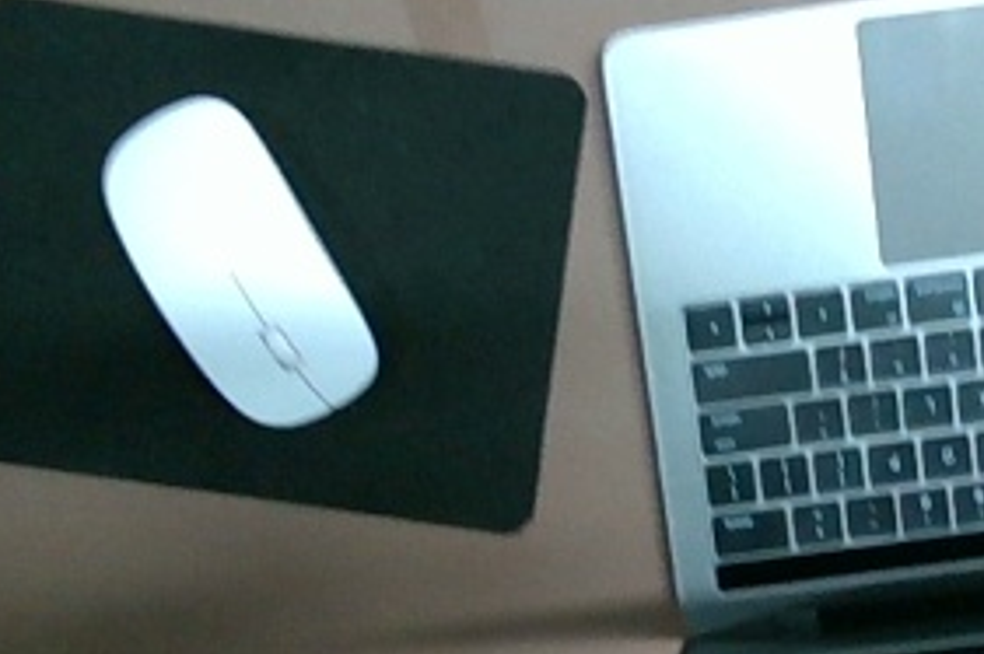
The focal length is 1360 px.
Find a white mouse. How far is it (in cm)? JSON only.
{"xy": [232, 260], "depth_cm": 44.2}
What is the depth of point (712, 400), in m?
0.468
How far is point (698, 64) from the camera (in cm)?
44.8
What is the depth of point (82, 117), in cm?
45.5
